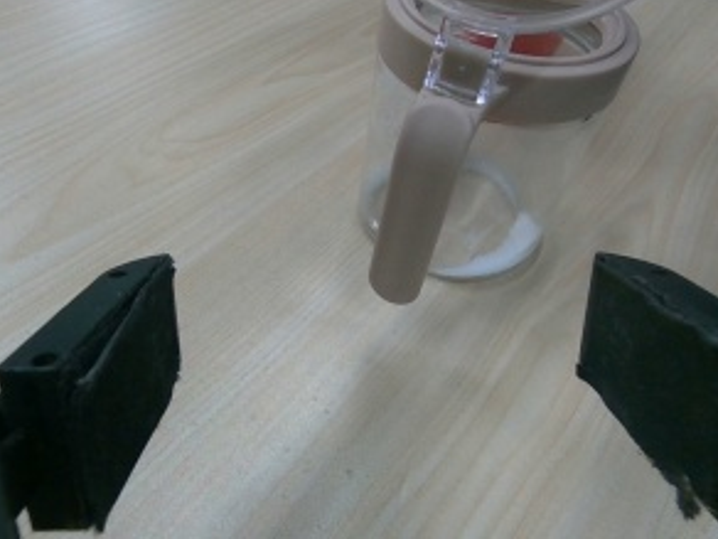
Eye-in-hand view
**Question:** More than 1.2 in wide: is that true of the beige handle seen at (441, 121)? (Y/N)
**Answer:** N

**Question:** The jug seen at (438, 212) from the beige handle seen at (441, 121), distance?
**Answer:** 1.0 in

